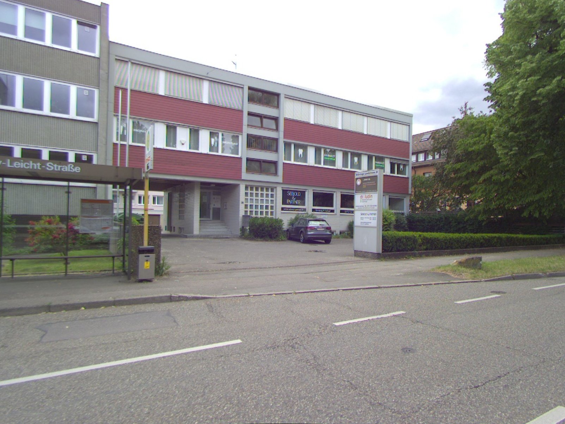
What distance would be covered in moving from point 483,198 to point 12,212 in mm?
26385

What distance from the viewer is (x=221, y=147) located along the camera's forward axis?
22.9 m

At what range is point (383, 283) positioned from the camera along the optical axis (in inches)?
340

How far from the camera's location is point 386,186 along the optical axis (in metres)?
29.8

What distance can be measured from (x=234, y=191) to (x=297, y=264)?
13.5 m

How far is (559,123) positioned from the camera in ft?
51.4

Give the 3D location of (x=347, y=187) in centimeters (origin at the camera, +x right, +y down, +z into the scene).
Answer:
(520, -190, 2780)

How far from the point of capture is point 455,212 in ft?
81.0

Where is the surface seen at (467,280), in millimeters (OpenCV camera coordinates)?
(4984, 1754, 9313)

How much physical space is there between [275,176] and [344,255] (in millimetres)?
12094

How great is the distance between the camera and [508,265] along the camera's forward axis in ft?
34.5

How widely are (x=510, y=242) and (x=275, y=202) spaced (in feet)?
46.1

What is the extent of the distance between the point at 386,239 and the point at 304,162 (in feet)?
44.7

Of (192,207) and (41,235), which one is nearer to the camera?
(41,235)

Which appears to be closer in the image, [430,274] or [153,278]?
[153,278]

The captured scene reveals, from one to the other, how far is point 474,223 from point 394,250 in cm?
1564

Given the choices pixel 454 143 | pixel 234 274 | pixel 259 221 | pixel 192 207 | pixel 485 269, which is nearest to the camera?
pixel 234 274

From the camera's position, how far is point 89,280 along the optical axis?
319 inches

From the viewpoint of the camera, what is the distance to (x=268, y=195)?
2446cm

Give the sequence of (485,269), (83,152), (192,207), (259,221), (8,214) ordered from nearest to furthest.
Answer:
(485,269) < (8,214) < (83,152) < (259,221) < (192,207)

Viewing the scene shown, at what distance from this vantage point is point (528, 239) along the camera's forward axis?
1870 cm

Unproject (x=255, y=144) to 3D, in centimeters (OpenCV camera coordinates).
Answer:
(-218, -512, 2757)
